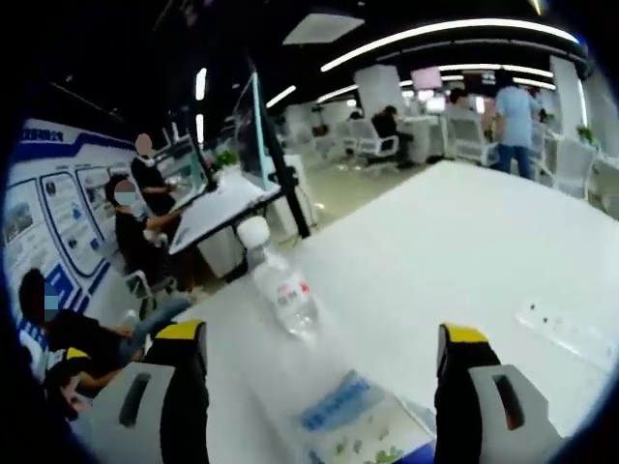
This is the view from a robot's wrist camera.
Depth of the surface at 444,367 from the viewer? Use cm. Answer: approx. 6.5 cm
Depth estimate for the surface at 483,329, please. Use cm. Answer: approx. 18.4 cm
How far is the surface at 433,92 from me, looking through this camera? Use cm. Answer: approx. 221.7 cm
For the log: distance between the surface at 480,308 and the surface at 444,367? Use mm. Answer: approx. 227 mm
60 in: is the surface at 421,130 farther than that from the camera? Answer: yes
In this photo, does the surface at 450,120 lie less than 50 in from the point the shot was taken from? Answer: no
